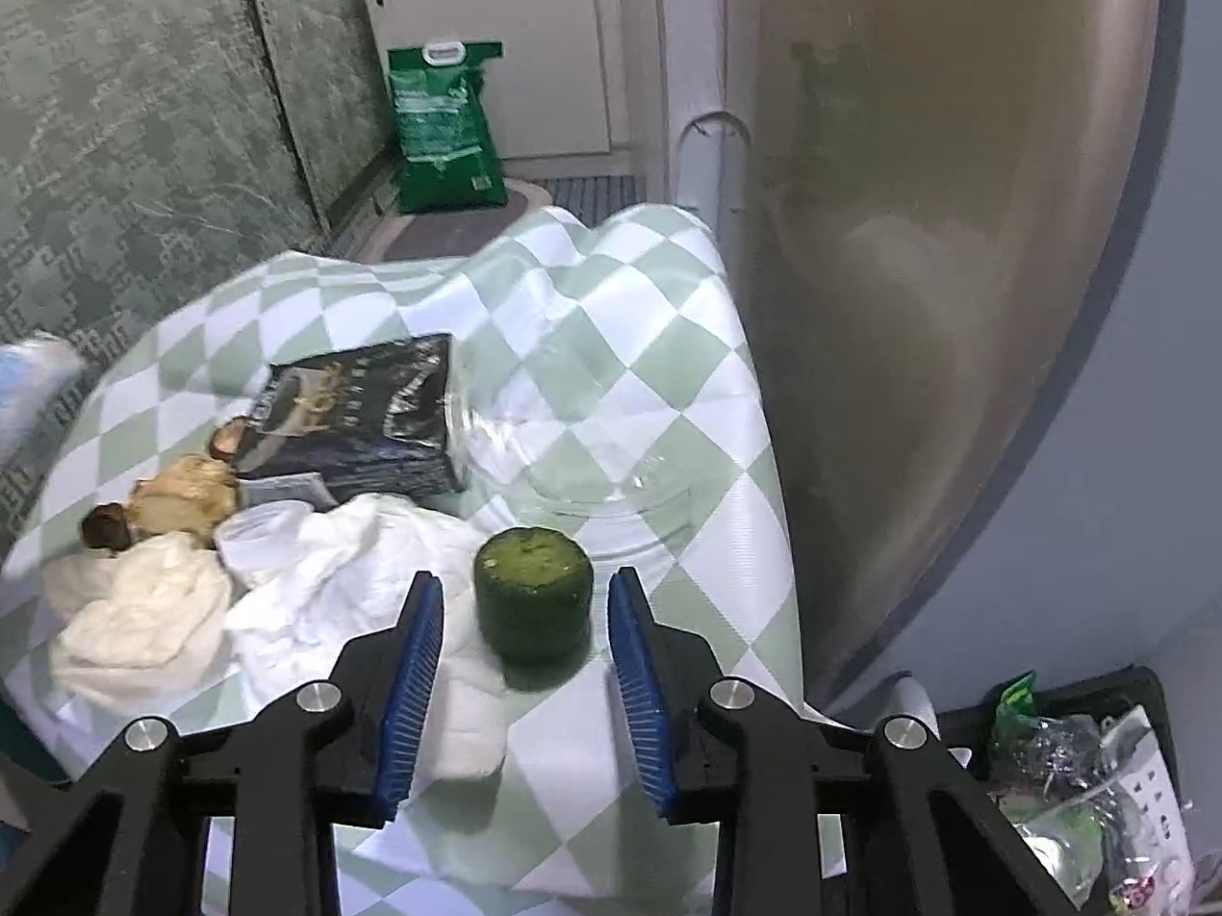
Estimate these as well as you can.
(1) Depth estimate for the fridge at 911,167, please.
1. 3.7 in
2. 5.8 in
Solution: 2
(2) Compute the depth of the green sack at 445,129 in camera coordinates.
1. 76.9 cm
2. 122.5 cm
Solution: 2
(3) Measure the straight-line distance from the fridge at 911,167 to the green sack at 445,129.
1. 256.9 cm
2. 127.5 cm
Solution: 2
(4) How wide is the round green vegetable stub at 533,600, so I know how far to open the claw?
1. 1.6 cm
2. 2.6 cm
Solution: 2
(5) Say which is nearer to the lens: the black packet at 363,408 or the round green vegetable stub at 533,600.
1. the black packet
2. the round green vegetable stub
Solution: 2
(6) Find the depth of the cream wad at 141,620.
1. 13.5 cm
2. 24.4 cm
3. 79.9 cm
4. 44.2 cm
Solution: 1
